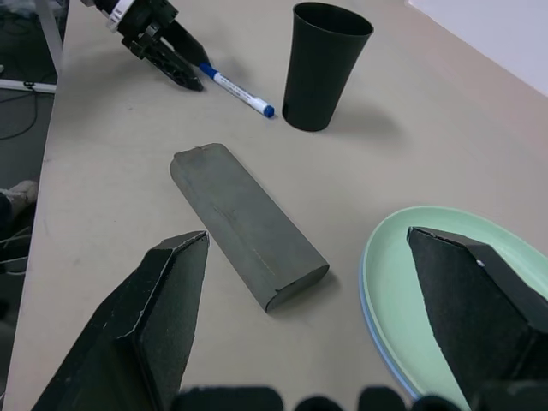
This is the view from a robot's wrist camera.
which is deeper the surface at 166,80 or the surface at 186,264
Looks like the surface at 166,80.
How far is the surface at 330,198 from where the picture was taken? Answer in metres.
Estimated at 0.300 meters.
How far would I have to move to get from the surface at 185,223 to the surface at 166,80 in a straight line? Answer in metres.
Close to 0.202 meters.
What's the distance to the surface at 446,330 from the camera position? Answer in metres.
0.080 meters.
